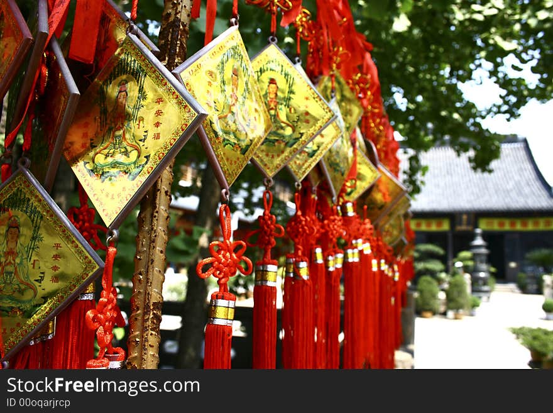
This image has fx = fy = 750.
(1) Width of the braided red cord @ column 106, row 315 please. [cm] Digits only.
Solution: 3.7
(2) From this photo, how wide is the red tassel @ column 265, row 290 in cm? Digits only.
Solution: 2.8
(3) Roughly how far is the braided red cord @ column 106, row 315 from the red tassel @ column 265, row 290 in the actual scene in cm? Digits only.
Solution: 24.7
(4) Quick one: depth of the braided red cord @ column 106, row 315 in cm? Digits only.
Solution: 79.2
